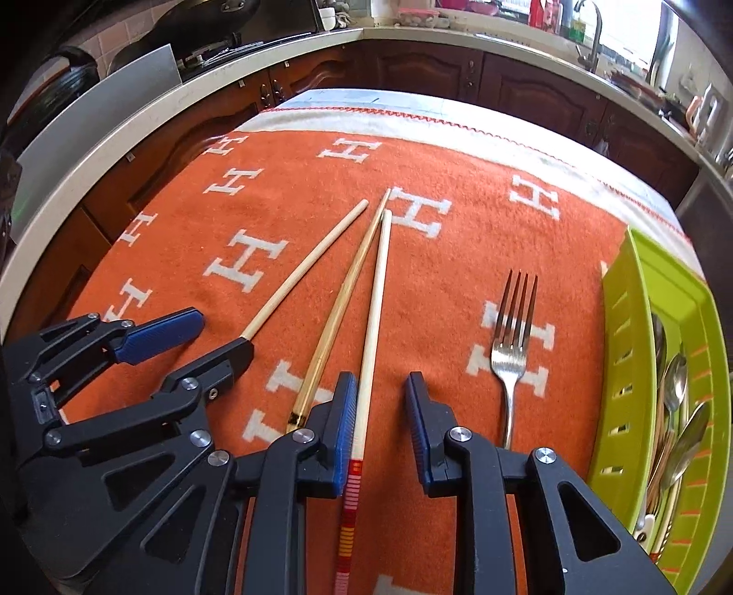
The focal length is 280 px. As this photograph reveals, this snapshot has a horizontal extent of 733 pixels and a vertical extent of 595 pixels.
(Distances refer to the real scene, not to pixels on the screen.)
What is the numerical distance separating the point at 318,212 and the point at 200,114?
35.5 centimetres

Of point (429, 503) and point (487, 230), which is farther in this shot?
point (487, 230)

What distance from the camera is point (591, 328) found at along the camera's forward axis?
0.461 ft

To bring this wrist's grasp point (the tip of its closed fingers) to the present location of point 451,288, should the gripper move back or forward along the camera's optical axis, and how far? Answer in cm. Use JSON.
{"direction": "forward", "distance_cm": 2.6}

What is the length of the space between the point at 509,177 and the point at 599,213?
0.101 m

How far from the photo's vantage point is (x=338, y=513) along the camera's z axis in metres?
0.100

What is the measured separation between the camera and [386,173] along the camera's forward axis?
0.693 feet

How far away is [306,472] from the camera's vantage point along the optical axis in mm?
68

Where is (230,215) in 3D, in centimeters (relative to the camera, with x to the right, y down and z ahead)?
(-12.0, -8.0, 19.4)

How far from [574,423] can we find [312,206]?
8.66 inches

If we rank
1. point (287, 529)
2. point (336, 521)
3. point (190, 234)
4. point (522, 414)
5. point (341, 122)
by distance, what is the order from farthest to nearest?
1. point (341, 122)
2. point (190, 234)
3. point (522, 414)
4. point (336, 521)
5. point (287, 529)

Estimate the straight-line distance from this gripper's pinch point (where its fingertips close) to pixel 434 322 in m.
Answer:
0.045

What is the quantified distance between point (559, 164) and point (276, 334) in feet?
1.087

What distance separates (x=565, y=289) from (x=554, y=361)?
0.180 ft

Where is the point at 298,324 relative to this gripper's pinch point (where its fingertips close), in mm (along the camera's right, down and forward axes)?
(-44, -31, 17)

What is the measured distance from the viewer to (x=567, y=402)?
12.0 centimetres

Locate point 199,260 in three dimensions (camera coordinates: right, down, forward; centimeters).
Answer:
(-13.2, -4.0, 17.2)

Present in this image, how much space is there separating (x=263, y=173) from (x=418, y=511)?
278mm

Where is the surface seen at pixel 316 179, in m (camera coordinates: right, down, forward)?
(-0.052, -0.112, 0.210)

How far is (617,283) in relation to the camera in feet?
0.435

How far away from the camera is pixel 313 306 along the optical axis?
15.1 cm

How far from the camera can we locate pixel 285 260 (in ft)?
0.551

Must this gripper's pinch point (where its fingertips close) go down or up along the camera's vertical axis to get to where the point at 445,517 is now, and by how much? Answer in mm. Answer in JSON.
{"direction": "down", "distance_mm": 54}

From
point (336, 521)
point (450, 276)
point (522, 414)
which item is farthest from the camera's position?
point (450, 276)

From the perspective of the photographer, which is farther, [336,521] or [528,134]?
[528,134]

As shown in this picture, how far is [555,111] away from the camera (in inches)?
20.11

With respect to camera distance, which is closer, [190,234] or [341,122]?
[190,234]
